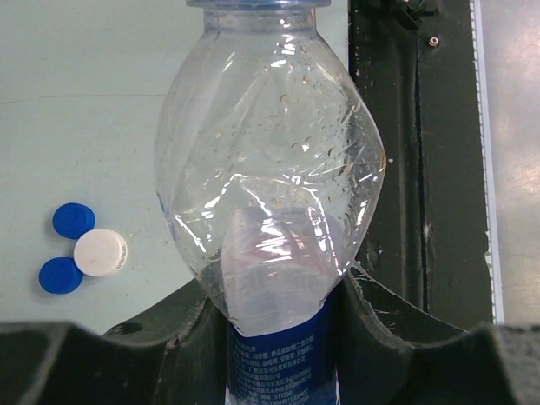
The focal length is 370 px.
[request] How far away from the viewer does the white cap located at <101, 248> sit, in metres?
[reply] 0.306 metres.
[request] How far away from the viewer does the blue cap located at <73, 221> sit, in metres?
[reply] 0.309 metres.
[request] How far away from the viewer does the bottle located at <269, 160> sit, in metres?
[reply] 0.088 metres.
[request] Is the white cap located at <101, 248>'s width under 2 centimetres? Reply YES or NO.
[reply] NO.
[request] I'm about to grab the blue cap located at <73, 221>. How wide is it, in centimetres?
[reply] 3.3 centimetres.
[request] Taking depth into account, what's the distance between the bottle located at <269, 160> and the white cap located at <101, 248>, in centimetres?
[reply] 26.9 centimetres.
